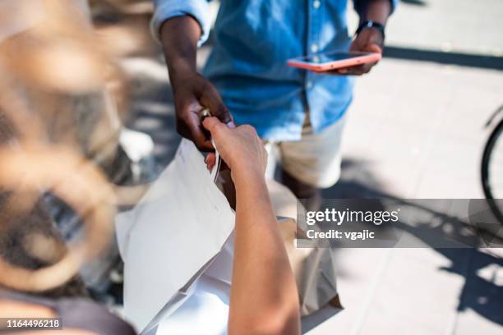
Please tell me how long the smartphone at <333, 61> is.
0.16m
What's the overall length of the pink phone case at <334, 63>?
0.15m
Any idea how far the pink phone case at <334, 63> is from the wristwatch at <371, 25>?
0.19m
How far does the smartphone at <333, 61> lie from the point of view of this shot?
1.22m
